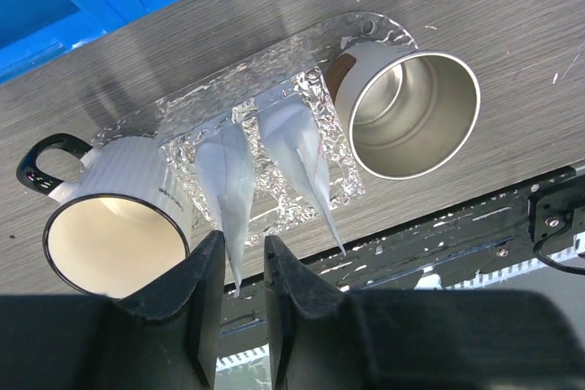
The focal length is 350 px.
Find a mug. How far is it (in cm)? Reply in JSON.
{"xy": [405, 91], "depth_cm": 26.6}
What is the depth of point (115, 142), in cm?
26.8
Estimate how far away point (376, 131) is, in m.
0.273
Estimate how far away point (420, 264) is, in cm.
38.7
